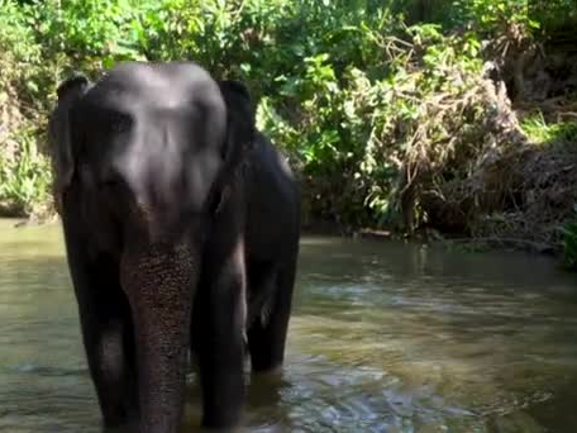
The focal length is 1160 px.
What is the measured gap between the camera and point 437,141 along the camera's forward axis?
557 inches

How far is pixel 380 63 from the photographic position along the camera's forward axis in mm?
15855

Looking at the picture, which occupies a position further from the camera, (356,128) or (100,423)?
(356,128)

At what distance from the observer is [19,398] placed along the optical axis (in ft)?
18.8

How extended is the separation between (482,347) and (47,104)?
56.2 feet

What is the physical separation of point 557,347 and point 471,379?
1.09 meters

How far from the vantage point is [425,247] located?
13362 mm

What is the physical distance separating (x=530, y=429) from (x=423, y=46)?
10.9 meters

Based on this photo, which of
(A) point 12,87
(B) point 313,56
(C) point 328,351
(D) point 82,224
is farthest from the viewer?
(A) point 12,87

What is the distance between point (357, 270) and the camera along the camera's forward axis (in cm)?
1111

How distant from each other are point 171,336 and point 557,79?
41.1 ft

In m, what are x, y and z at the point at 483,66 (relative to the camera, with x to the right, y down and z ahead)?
(2.47, -1.90, 14.72)

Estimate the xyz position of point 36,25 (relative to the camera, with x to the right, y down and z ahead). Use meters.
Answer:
(-5.30, -4.00, 24.25)

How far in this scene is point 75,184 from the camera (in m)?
4.43

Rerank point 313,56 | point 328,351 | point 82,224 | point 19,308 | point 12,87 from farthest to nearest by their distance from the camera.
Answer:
1. point 12,87
2. point 313,56
3. point 19,308
4. point 328,351
5. point 82,224

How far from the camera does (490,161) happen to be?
44.5 feet

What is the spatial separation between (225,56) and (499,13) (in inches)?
234

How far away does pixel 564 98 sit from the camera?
1506 cm

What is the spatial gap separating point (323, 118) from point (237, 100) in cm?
1082

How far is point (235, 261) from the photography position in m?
4.72

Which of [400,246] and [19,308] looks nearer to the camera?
[19,308]

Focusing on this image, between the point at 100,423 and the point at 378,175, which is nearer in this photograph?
the point at 100,423

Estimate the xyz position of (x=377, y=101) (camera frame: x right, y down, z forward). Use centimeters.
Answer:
(112, -144, 1463)
